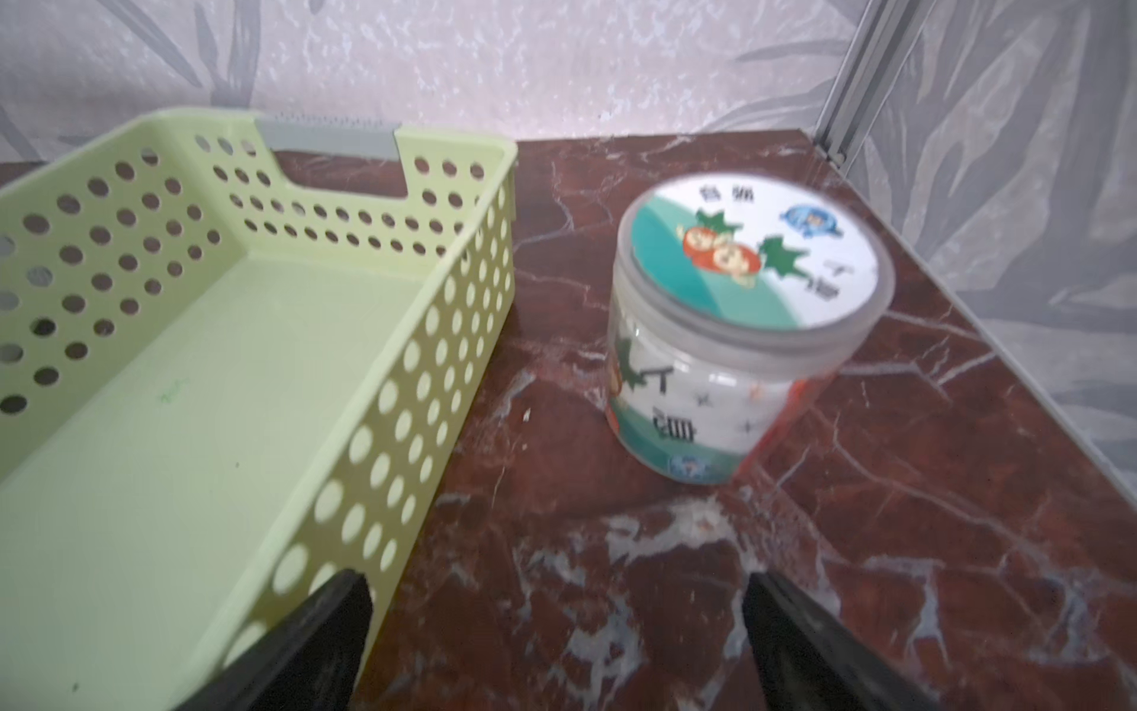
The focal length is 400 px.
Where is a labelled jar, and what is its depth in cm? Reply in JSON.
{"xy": [732, 345], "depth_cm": 11.1}
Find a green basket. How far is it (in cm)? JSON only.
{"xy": [185, 369], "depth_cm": 21.3}
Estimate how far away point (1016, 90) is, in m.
0.26
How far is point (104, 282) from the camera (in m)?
0.21
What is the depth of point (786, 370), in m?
0.11
